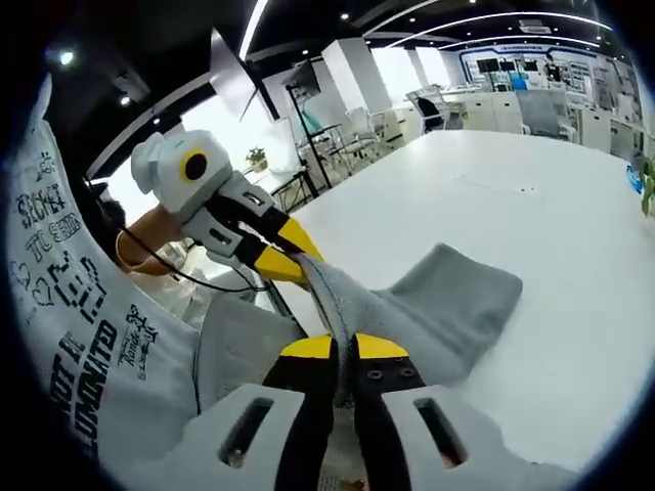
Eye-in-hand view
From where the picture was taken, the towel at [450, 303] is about 28.8 cm away.
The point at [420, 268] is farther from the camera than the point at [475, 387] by 19.1 cm.
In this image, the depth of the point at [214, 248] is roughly 16.6 cm.
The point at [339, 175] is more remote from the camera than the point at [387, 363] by 336.6 cm.
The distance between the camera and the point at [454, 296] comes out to 29.5 cm.
